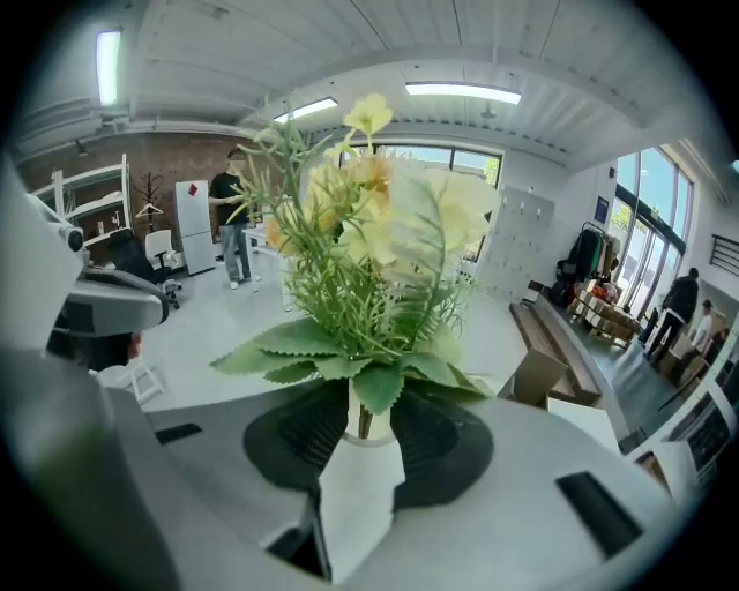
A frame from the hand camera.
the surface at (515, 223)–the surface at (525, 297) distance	1.4 m
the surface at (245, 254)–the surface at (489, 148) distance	4.3 m
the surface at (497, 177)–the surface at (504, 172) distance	0.2 m
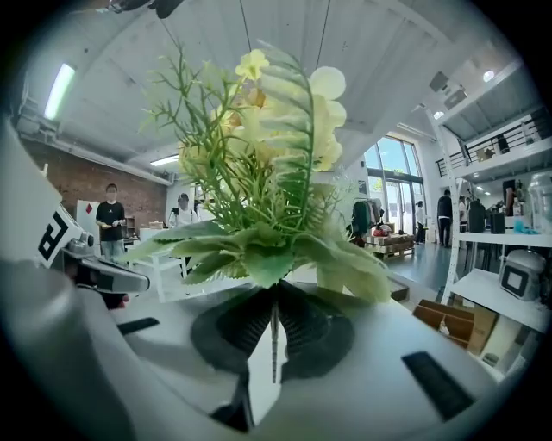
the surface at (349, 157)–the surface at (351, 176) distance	1.1 m
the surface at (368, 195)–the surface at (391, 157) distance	2.2 m
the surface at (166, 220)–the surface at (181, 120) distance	3.6 m
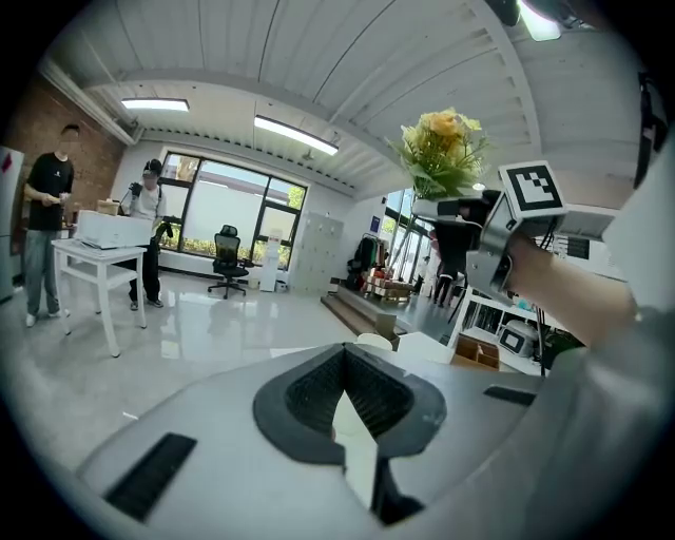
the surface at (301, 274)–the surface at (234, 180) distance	2.6 m
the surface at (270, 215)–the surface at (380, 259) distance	3.0 m
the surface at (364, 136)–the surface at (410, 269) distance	4.3 m
